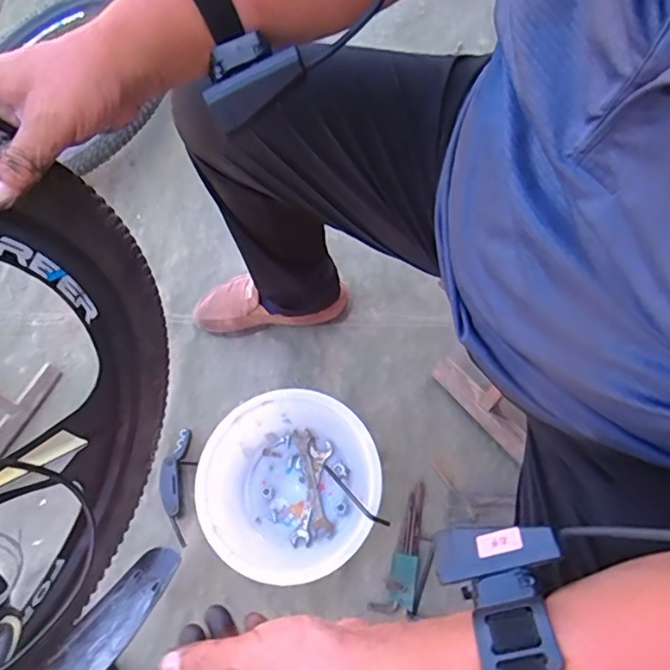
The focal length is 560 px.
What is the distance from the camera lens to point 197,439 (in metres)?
0.886

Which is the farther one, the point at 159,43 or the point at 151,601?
the point at 151,601

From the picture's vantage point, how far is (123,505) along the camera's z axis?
1.952 feet

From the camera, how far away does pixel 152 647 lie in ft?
2.545

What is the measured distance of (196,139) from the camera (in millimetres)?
530

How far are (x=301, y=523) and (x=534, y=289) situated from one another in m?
0.602

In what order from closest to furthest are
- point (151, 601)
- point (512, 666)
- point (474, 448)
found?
point (512, 666) < point (151, 601) < point (474, 448)

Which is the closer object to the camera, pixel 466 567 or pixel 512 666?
pixel 512 666

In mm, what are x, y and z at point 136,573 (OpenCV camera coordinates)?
(-263, 317, 748)

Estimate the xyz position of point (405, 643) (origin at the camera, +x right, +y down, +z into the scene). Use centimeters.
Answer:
(3.5, 15.5, 28.3)

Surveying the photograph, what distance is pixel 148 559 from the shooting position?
2.503ft

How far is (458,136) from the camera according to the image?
0.373 m

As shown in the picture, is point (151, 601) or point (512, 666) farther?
point (151, 601)

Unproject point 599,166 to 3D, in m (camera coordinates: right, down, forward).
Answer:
(0.109, -0.069, 0.231)

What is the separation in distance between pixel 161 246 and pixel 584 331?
85.5 cm

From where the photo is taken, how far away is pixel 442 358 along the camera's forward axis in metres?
0.880

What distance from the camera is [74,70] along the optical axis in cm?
33.0

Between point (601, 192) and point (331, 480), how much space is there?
65.3 cm

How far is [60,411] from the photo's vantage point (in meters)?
0.944

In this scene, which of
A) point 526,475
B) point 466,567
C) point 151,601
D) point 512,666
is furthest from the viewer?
point 151,601

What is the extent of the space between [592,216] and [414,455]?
0.636 metres

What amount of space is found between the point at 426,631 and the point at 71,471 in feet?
1.237

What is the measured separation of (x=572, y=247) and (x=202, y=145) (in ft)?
1.227
